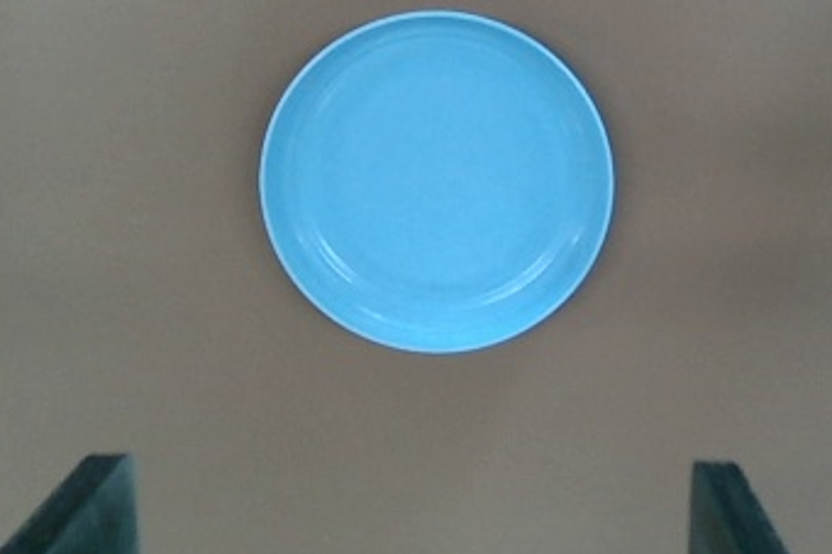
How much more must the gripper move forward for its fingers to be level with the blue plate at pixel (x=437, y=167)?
38.6 cm
